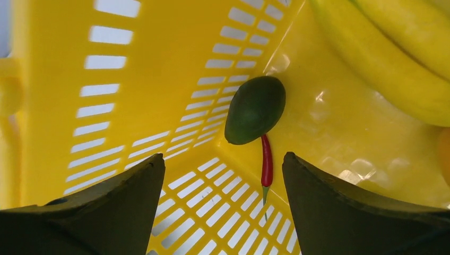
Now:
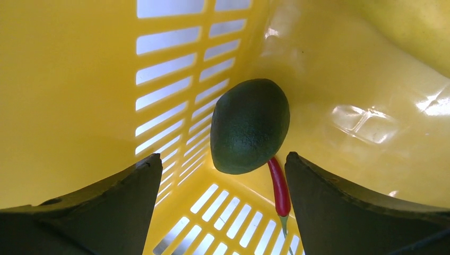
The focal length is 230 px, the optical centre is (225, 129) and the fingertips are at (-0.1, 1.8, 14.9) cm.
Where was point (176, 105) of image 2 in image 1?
[218, 76]
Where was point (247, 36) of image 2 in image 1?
[266, 50]
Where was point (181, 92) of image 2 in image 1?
[224, 69]
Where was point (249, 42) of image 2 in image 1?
[266, 55]
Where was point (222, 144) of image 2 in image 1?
[235, 118]
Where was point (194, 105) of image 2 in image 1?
[226, 83]
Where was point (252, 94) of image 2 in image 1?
[264, 86]
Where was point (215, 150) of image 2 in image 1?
[230, 123]
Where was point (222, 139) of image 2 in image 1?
[236, 115]
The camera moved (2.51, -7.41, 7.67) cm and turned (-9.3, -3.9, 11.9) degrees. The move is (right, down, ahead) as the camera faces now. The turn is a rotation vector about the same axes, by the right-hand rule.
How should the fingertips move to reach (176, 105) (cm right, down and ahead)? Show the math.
Same point in image 1: (218, 76)
Lens distortion: small
Without the rotation = (218, 76) rotated by (9.3, 3.9, -11.9) degrees = (218, 36)
Disparity in y = 36 − 105 = -69 px
Pixels from centre = 36 − 129 = -93 px
Depth = (focal length × move down − pixels from centre × move ahead) / disparity = (230 × (-7.41) − (-93) × 7.67) / (-69) = (-1704.3 − (-713.31)) / (-69) = -990.99 / (-69) = 14.4 cm
Right of the camera = (x − centre x) × depth / focal length = (176 − 225) × 14.4 / 230 = -3.1 cm
Down from the camera = (y − centre y) × depth / focal length = (105 − 129) × 14.4 / 230 = -1.5 cm
Offset = (right, down, depth) − fingertips = (-3.1, -1.5, 14.4) − (-0.1, 1.8, 14.9) = (-3.0, -3.3, -0.5) cm
Between the fingers? no
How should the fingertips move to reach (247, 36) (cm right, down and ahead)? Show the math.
Same point in image 1: (266, 50)
Lens distortion: small
Without the rotation = (266, 50) rotated by (9.3, 3.9, -11.9) degrees = (263, -5)
Disparity in y = -5 − 36 = -41 px
Pixels from centre = -5 − 129 = -134 px
Depth = (focal length × move down − pixels from centre × move ahead) / disparity = (230 × (-7.41) − (-134) × 7.67) / (-41) = (-1704.3 − (-1027.78)) / (-41) = -676.52 / (-41) = 16.5 cm
Right of the camera = (x − centre x) × depth / focal length = (247 − 225) × 16.5 / 230 = 1.6 cm
Down from the camera = (y − centre y) × depth / focal length = (36 − 129) × 16.5 / 230 = -6.7 cm
Offset = (right, down, depth) − fingertips = (1.6, -6.7, 16.5) − (-0.1, 1.8, 14.9) = (1.7, -8.5, 1.6) cm
Between the fingers? no
